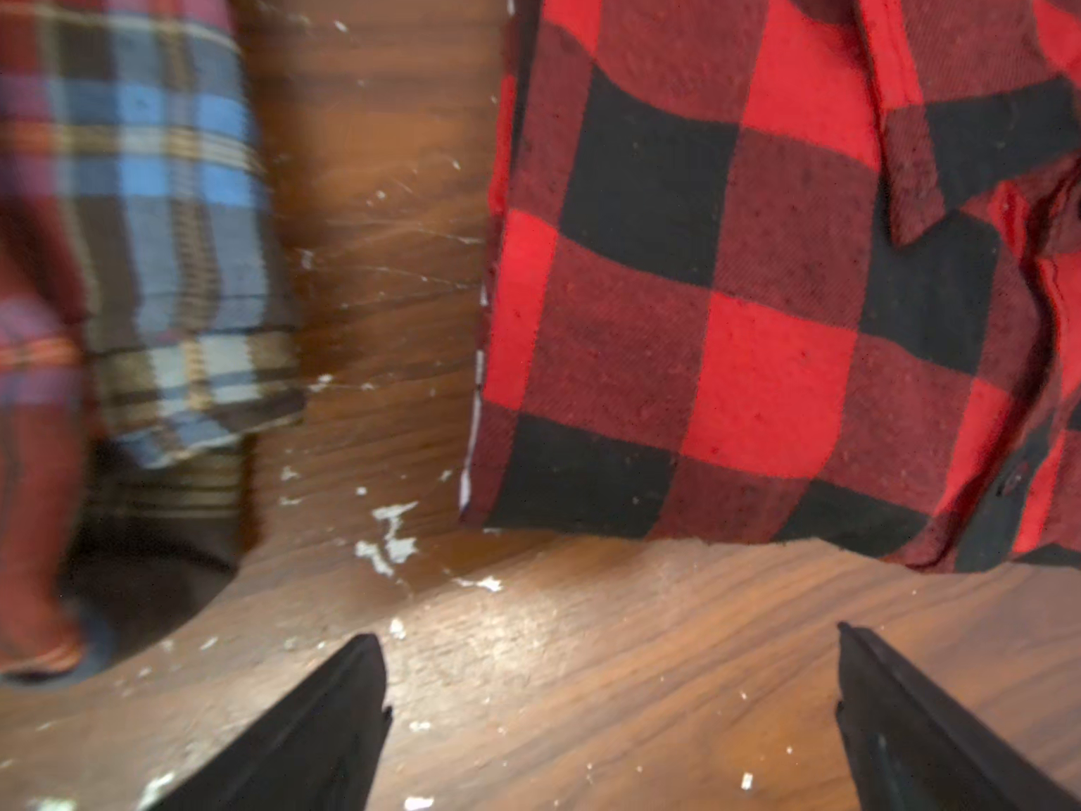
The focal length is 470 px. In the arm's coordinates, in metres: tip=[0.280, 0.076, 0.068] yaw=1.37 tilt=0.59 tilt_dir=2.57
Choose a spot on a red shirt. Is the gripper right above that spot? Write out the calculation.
Red shirt: at (778, 295)
Where the gripper would land: (542, 579)
Offset right in the picture ~ 0.056 m
Offset up in the picture ~ 0.076 m
Picture right, in the arm's axes = (cos(yaw), sin(yaw)) = (cos(1.37), sin(1.37)) = (0.199, 0.980)
Picture up, in the arm's axes = (-sin(yaw), cos(yaw)) = (-0.980, 0.199)
Move = offset right * picture right + offset up * picture up = 0.056 * (0.199, 0.980) + 0.076 * (-0.980, 0.199) = (-0.063, 0.070) m
Goal = tip + move = (0.280, 0.076) + (-0.063, 0.070) = (0.217, 0.146) m
Length of the move = sqrt((-0.063)**2 + 0.070**2) = 0.094 m
Lined up (within 0.02 m)? 0.094 >= 0.02, so no
